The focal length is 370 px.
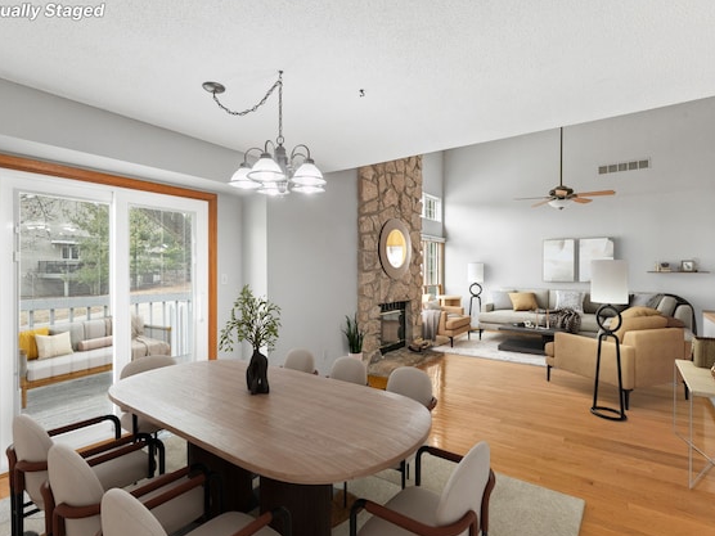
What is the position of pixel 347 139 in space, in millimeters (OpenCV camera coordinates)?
(-79, -1110, 3236)

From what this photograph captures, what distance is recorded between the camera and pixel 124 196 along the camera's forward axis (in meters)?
3.20

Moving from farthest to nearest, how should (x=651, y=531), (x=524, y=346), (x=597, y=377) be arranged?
(x=524, y=346) > (x=597, y=377) > (x=651, y=531)

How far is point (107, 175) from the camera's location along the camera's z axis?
3055 millimetres

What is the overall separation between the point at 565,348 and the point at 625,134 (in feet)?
16.7

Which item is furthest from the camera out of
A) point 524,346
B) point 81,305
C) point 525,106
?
point 524,346

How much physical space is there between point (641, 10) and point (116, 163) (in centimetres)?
331

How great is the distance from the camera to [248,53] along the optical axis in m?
1.93

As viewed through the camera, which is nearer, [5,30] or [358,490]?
[5,30]

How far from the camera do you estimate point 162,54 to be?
6.40 ft

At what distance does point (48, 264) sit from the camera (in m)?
2.83

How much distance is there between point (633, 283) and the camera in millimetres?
6781

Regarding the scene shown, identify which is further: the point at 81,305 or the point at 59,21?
the point at 81,305

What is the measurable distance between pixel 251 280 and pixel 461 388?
104 inches

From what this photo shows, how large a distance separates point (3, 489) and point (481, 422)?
3.50 meters

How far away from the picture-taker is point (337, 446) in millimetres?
1447

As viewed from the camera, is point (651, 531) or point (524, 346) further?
point (524, 346)

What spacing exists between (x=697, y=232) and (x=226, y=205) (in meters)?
7.61

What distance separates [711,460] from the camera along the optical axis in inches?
96.2

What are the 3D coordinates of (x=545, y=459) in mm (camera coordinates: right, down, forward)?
(1381, 1403, 2688)

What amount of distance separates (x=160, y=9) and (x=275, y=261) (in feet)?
8.25

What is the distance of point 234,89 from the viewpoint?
234 centimetres

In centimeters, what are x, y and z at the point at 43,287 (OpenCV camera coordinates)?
(-231, 14, 280)
